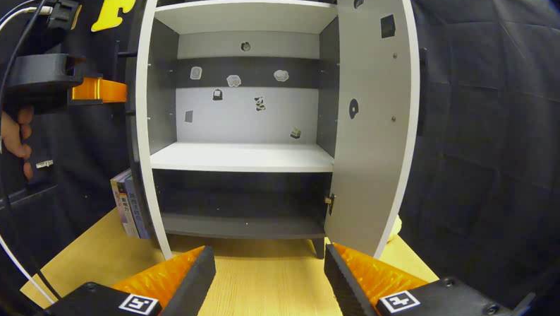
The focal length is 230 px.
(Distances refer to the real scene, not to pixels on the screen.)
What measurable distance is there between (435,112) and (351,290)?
3.473 ft

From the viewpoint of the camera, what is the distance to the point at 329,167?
1.559 feet

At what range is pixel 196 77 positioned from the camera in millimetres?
615

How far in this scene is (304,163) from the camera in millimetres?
490

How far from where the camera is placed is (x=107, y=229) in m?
0.55

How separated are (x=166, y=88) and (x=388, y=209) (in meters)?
0.62

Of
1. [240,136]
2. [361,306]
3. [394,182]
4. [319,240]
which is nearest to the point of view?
[361,306]

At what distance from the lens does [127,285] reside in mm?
79

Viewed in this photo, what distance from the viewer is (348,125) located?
40.0 cm

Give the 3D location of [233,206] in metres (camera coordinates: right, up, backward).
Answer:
(-0.133, -0.157, -0.623)

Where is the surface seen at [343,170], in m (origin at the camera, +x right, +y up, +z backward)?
(0.123, -0.029, -0.425)

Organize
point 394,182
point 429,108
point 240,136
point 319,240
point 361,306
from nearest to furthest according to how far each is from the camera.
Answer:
1. point 361,306
2. point 394,182
3. point 319,240
4. point 240,136
5. point 429,108

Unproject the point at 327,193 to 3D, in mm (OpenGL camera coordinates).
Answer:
(114, -96, -523)

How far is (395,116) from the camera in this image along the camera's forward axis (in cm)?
24.7

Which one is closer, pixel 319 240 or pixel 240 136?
pixel 319 240

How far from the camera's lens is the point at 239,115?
0.67m

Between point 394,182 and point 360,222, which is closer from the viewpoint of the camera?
point 394,182

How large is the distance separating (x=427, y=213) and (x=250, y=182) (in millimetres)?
851

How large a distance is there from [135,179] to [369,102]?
18.91 inches

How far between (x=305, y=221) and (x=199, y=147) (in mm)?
370

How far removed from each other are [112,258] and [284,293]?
1.523 feet

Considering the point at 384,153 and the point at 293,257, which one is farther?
the point at 293,257

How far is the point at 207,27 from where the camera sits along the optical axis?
53.6 centimetres
